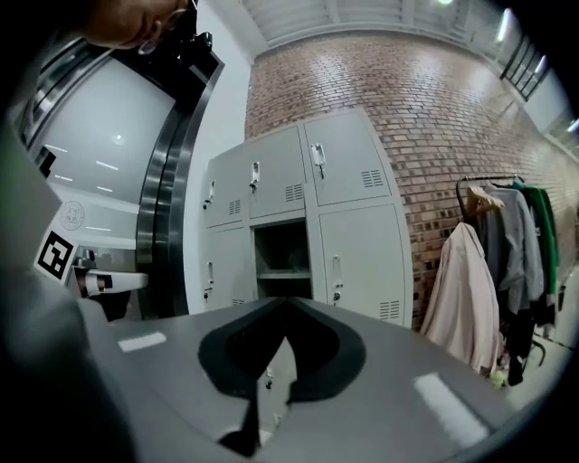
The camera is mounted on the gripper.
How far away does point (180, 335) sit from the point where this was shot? Maybe 0.040 m.
